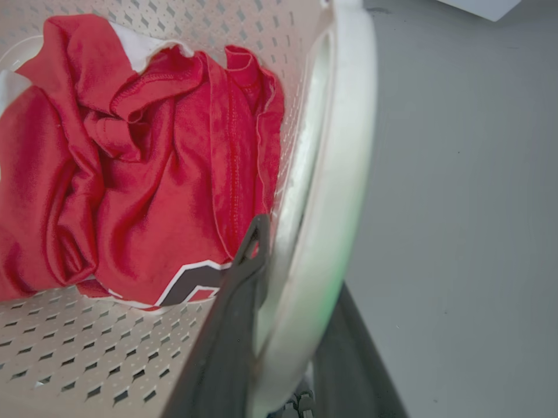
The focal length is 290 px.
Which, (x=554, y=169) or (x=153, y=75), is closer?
(x=153, y=75)

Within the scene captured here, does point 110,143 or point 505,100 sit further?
point 505,100

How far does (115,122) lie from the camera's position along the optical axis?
23.3 centimetres

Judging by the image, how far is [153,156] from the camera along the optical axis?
238 mm

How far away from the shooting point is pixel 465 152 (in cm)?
45.4

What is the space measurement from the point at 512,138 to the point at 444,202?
163 millimetres

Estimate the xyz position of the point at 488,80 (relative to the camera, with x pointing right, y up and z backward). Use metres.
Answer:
(0.348, 0.214, -0.464)

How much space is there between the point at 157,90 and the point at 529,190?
557 millimetres

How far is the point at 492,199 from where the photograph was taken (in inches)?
17.68

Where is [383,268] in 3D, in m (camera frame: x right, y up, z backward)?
(0.155, -0.088, -0.425)

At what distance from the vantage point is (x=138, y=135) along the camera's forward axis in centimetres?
24.2

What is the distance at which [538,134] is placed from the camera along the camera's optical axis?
459 millimetres

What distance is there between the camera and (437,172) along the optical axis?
1.478 feet

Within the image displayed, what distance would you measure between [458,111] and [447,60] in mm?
88

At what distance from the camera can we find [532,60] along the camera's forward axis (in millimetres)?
466

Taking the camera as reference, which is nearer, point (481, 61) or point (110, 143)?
point (110, 143)

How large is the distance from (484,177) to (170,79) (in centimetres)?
47.5

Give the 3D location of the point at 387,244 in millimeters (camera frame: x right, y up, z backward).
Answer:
(164, -53, -435)

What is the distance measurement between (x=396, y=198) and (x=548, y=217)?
0.253 meters

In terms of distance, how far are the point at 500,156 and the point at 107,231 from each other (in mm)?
558

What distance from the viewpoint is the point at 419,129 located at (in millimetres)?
457
